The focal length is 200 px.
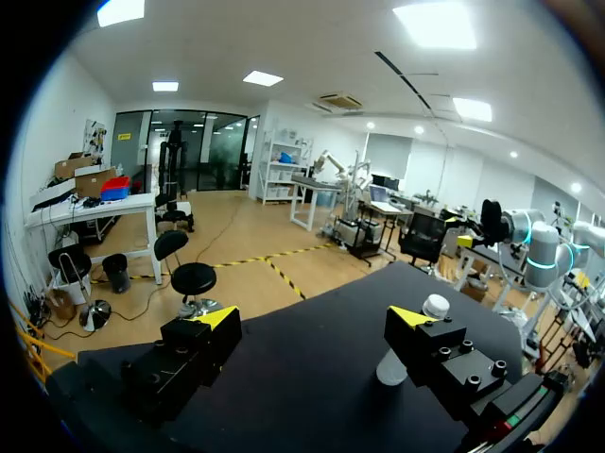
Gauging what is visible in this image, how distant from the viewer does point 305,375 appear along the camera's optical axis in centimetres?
30.0

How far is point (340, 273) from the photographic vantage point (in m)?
2.17

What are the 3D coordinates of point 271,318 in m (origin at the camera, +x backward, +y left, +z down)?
(-0.429, 0.086, 0.197)

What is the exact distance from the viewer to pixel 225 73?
7.118 feet

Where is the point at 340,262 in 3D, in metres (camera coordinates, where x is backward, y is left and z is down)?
(-2.378, -0.382, 0.357)

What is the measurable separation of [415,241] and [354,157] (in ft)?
12.29

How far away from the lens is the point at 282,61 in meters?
1.85

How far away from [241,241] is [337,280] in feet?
4.28

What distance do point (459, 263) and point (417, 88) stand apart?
2637 millimetres

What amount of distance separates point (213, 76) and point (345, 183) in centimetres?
284.2

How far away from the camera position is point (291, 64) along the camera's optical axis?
1903 millimetres

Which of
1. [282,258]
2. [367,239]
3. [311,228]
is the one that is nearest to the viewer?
[282,258]

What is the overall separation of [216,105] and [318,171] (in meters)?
3.35

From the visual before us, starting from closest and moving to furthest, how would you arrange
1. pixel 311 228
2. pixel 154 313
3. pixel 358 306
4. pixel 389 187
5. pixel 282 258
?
pixel 358 306 < pixel 154 313 < pixel 282 258 < pixel 311 228 < pixel 389 187

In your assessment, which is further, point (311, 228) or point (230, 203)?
point (230, 203)

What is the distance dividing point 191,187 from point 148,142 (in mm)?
1684

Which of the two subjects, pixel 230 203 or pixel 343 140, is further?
pixel 343 140

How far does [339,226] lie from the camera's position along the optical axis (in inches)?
108.54

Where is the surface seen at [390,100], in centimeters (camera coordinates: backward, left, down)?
(-242.6, -127.1, -206.6)

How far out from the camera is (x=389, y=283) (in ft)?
2.12

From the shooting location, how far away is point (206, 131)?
3971mm

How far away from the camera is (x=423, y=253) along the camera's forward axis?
182.4 centimetres

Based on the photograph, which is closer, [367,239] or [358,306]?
[358,306]
